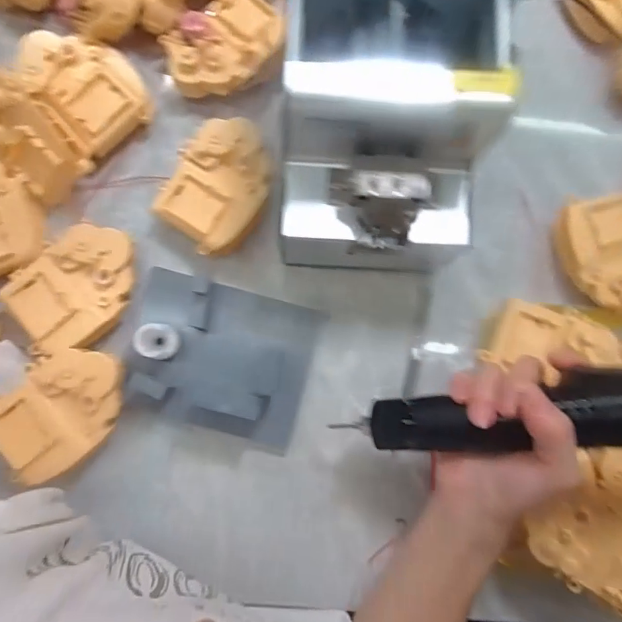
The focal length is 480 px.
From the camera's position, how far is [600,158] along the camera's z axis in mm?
405

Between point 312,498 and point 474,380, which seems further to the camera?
point 312,498

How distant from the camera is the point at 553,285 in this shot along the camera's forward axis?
395mm

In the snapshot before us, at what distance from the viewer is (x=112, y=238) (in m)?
0.353

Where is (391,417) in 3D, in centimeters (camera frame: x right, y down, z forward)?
(5.2, 6.8, 31.0)

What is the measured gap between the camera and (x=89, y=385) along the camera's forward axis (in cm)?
34.0

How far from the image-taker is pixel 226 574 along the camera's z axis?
35.8 cm

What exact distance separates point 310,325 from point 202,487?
0.148 metres

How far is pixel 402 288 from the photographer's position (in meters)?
0.396

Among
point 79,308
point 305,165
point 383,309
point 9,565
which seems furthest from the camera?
point 383,309

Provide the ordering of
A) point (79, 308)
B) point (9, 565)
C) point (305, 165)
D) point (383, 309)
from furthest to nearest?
1. point (383, 309)
2. point (79, 308)
3. point (305, 165)
4. point (9, 565)

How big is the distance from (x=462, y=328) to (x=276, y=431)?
0.554ft

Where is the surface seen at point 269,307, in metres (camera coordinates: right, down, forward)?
(-0.033, -0.003, 0.383)

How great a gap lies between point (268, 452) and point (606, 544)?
0.762 ft

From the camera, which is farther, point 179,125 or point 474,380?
point 179,125

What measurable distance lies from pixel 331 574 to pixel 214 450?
127 mm

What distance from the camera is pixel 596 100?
0.423m

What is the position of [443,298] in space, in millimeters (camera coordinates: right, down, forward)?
(108, -10, 396)

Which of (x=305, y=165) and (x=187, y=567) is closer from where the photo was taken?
(x=305, y=165)

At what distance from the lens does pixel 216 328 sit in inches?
14.71

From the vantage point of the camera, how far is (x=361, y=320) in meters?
0.390

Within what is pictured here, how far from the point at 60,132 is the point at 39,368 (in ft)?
0.552

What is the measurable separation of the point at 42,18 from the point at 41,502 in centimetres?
39.2
